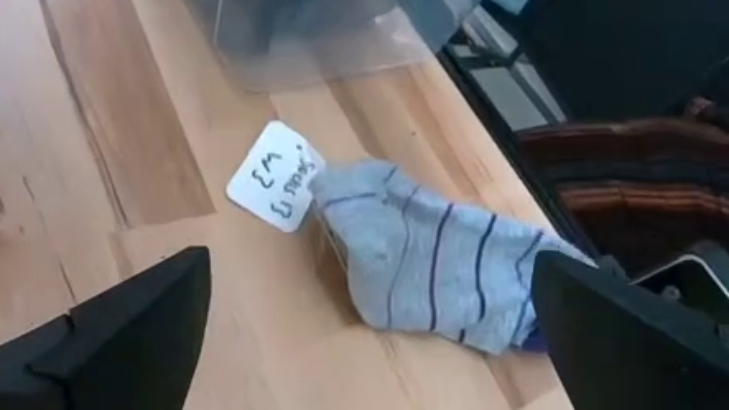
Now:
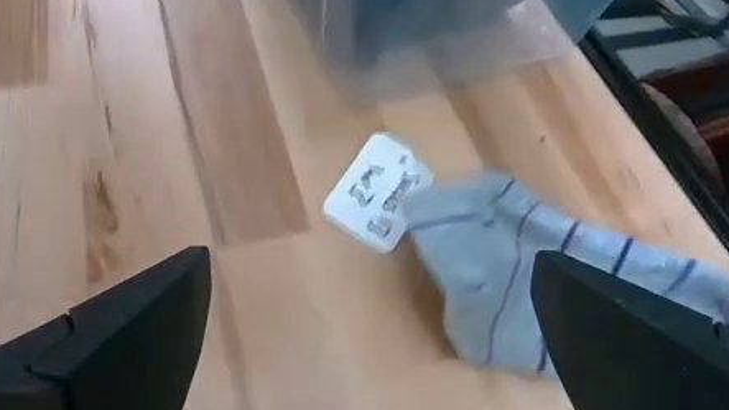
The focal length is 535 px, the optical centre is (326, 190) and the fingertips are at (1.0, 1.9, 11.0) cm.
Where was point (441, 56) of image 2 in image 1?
[322, 54]
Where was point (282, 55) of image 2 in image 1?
[171, 40]
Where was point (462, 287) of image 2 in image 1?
[370, 258]
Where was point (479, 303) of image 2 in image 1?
[380, 272]
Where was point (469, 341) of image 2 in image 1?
[372, 307]
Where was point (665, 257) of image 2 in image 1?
[521, 229]
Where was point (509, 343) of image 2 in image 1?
[403, 306]
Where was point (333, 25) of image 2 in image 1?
[228, 14]
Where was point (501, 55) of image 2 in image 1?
[371, 57]
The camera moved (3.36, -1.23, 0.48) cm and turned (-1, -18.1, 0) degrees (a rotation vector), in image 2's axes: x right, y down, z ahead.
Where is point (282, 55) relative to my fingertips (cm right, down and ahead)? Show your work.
In image 1: (171, 40)
Lens distortion: small
Without the rotation = (171, 40) rotated by (1, 18.1, 0) degrees = (344, 36)
Disparity in x = 344 - 282 = 62 px
Pixels from centre = 344 - 326 = 18 px
Depth = (focal length × move right - pixels from centre × move ahead) / disparity = (535 × 3.36 - 18 × 0.48) / 62 = (1797.6 - 8.64) / 62 = 1788.96 / 62 = 28.9 cm
Right of the camera = (x - centre x) × depth / focal length = (282 - 326) × 28.9 / 535 = -2.4 cm
Down from the camera = (y - centre y) × depth / focal length = (55 - 190) × 28.9 / 535 = -7.3 cm
From the fingertips = (right, down, depth) - fingertips = (-2.4, -7.3, 28.9) - (1.0, 1.9, 11.0) = (-3.4, -9.2, 17.9) cm
If I closed now, would that point be between the fingertips? no
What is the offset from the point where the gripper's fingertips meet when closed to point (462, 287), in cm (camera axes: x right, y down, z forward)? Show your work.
In image 1: (370, 258)
Lens distortion: small
Without the rotation = (370, 258) rotated by (1, 18.1, 0) degrees = (551, 254)
Disparity in x = 551 - 462 = 89 px
Pixels from centre = 551 - 326 = 225 px
Depth = (focal length × move right - pixels from centre × move ahead) / disparity = (535 × 3.36 - 225 × 0.48) / 89 = (1797.6 - 108) / 89 = 1689.6 / 89 = 19.0 cm
Right of the camera = (x - centre x) × depth / focal length = (462 - 326) × 19.0 / 535 = 4.8 cm
Down from the camera = (y - centre y) × depth / focal length = (287 - 190) × 19.0 / 535 = 3.4 cm
From the fingertips = (right, down, depth) - fingertips = (4.8, 3.4, 19.0) - (1.0, 1.9, 11.0) = (3.8, 1.5, 8.0) cm
If I closed now, would that point be between the fingertips? no
